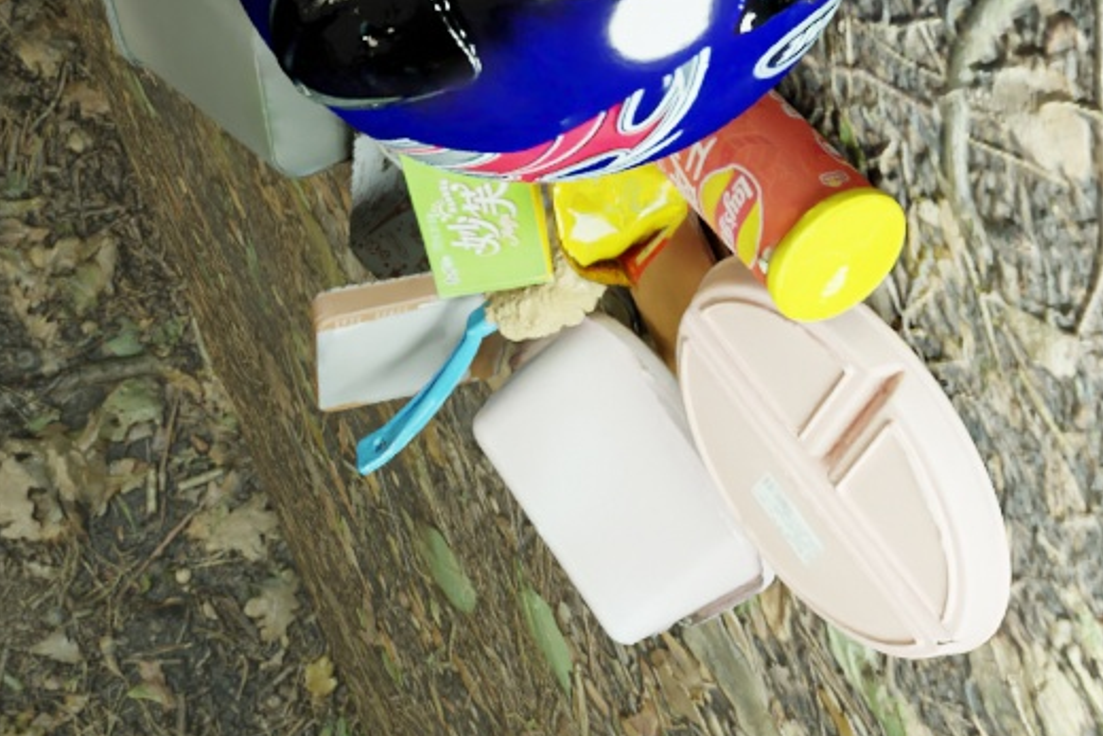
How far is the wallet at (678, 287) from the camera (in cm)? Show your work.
Edges: (699, 220), (648, 338)
True size across the line of sight ≈ 7.3 cm
Size in the image = √((699 − 648)² + (338 − 220)²) = 129 px
Focal length ≈ 1950 px
Depth = focal length × true size / size in the image = 1950 × 7.3 / 129 = 110.3 cm
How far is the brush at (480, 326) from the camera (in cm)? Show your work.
Edges: (356, 465), (601, 282)
True size across the line of sight ≈ 19.0 cm
Size in the image = √((601 − 356)² + (465 − 282)²) = 306 px
Depth = focal length × true size / size in the image = 1950 × 19.0 / 306 = 121.1 cm
